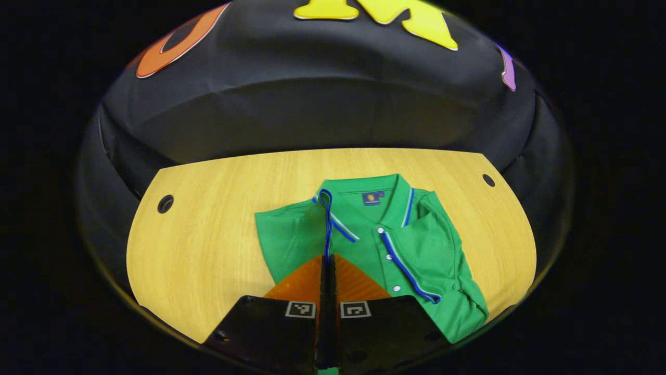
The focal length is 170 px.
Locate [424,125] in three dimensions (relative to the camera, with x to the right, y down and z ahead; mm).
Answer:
(216, -170, 317)

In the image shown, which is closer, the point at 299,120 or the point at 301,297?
the point at 301,297

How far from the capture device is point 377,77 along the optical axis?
0.726 feet

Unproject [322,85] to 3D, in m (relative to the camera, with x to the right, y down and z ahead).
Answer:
(-0.015, -0.201, 0.229)

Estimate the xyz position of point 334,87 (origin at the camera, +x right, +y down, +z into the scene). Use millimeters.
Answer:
(4, -199, 236)

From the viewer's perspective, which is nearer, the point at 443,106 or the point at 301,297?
the point at 301,297

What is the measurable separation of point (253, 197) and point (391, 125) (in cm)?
31.4

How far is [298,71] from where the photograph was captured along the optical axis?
20.1cm

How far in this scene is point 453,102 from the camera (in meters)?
0.258

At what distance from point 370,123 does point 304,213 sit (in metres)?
0.236

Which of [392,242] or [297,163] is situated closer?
[392,242]

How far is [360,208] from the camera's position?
0.832 ft

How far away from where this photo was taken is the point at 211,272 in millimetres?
164

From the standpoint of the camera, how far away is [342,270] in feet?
0.370

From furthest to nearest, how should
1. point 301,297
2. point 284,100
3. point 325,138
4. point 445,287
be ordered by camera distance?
point 325,138, point 284,100, point 445,287, point 301,297

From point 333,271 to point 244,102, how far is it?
31.5 cm

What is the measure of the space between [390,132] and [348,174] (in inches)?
5.90

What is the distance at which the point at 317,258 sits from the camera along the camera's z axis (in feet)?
0.444

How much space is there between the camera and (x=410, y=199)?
0.257 m

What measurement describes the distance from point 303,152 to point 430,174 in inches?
10.93

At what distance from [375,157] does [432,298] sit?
0.316m

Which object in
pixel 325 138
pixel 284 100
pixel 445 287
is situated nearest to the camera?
pixel 445 287

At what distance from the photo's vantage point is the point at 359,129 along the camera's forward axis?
31.8cm
